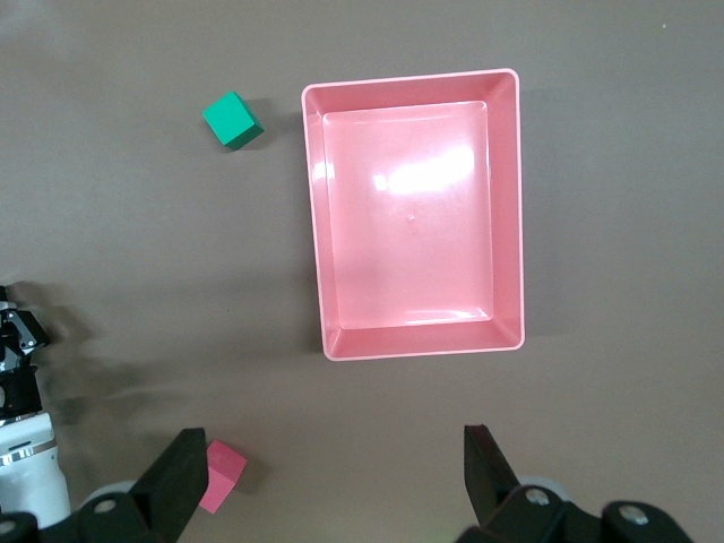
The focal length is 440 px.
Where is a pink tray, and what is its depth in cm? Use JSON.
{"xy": [413, 83], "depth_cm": 49.7}
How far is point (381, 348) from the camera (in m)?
0.55
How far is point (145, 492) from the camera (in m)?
0.11
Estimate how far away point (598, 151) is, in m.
0.58
